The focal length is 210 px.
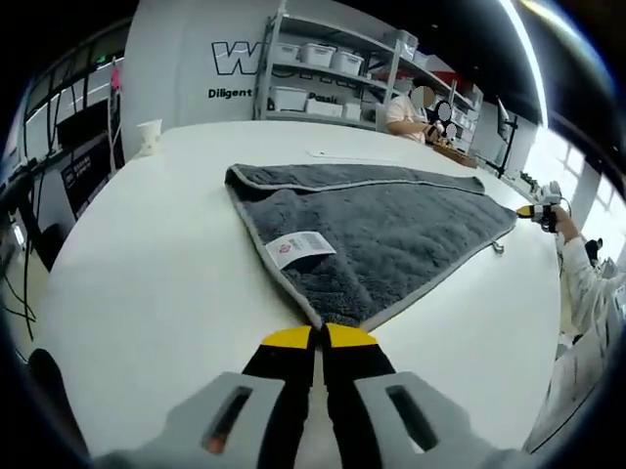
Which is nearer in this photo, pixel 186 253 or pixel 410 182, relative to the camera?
pixel 186 253

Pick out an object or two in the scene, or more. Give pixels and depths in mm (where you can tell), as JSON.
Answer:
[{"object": "white label", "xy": [300, 247], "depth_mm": 156}, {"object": "paper cup", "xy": [149, 139]}, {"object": "seated person", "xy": [409, 109], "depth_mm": 1261}, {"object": "large white table", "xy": [147, 254], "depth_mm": 148}, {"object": "grey towel", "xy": [377, 234], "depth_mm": 210}]

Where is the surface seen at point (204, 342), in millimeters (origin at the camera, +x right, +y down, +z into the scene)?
(-71, 69, 104)

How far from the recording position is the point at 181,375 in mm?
81

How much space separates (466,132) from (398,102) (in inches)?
143.00

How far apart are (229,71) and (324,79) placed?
126.2cm

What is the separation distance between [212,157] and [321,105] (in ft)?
7.16

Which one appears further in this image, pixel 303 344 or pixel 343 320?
pixel 343 320

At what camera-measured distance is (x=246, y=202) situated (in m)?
0.22

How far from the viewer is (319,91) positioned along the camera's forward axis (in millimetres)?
2335

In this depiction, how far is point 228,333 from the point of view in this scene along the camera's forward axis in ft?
0.37

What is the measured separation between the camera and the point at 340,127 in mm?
984

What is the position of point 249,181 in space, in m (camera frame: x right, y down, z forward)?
(-0.076, -0.061, 0.224)

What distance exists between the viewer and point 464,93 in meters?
2.91

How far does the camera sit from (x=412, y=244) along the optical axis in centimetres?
20.3

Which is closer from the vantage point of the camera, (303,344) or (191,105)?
(303,344)

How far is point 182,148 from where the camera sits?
42.4cm

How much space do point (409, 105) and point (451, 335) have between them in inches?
65.96
